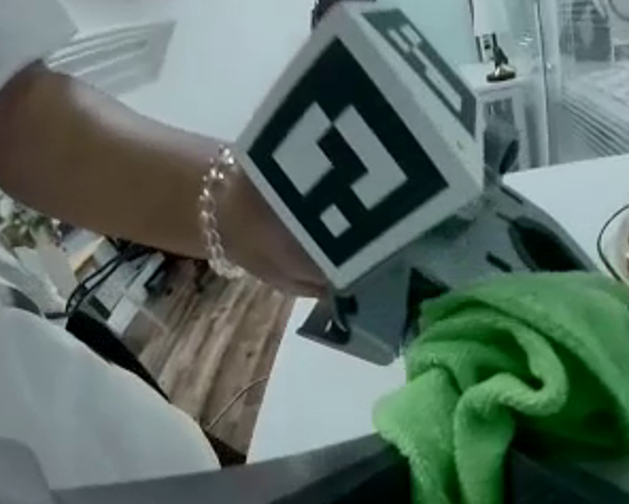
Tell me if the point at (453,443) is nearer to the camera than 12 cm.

yes

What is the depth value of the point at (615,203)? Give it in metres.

about 0.277 m

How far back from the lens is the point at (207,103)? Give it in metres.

about 3.096 m

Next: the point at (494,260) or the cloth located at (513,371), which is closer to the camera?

the cloth located at (513,371)

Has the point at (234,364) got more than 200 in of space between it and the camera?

no

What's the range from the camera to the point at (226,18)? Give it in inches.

about 104.4 in

